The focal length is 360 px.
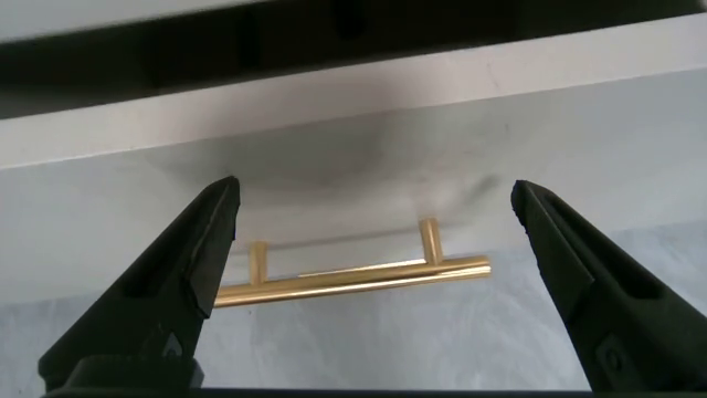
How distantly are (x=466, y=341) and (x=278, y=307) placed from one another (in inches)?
13.27

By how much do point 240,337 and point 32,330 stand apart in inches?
17.64

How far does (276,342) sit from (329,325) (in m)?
0.101

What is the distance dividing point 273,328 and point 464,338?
33.7 centimetres

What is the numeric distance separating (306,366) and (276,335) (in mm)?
77

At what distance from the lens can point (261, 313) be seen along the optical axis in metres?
0.671

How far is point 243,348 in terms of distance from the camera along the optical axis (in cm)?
65.3

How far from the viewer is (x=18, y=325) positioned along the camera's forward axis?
72.5 centimetres

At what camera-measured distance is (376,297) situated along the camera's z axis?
0.650 metres

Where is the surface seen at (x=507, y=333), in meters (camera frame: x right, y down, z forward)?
(0.261, 0.227, 0.599)

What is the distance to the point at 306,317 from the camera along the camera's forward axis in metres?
0.656

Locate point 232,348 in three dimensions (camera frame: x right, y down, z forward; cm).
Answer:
(-21.7, 27.6, 65.6)

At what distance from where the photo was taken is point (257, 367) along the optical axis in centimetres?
63.8

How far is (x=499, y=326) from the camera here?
1.984ft

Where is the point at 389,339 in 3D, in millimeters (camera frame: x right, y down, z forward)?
(65, 246, 623)

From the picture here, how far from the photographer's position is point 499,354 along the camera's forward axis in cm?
59.1

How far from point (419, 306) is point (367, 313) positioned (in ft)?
0.304

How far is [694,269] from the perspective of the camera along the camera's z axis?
59.7 centimetres
